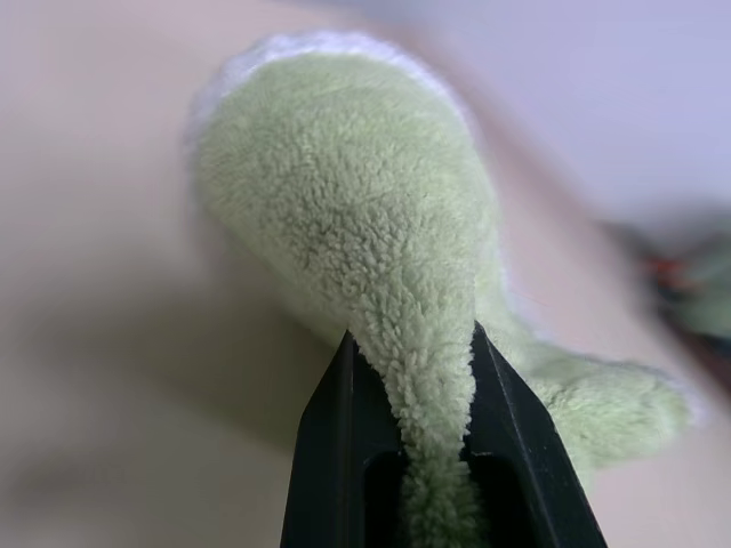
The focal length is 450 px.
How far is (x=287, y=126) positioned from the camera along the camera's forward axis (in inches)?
3.22

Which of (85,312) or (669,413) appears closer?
(669,413)

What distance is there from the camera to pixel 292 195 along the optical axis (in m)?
0.074

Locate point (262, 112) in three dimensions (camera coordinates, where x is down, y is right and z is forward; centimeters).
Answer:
(-3.1, -1.9, 8.4)

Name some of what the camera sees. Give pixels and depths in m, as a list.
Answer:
- towel [367, 216]: 0.070 m

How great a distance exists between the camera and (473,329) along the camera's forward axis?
6.8cm

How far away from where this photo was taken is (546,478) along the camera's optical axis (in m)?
0.057

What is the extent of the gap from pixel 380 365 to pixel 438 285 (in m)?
0.014

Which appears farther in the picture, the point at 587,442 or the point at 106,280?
the point at 106,280

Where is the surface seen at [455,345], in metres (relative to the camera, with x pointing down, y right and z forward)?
(0.010, 0.013, 0.064)

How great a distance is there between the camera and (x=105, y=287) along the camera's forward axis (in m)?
0.128

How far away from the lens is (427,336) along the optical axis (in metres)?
0.064

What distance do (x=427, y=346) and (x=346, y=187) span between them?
0.094ft

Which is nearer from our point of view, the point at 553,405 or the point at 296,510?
the point at 296,510

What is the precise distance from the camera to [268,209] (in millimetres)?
75

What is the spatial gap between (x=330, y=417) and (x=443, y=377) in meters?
0.016

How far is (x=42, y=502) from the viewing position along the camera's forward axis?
3.70 inches

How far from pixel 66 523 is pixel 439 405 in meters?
0.087
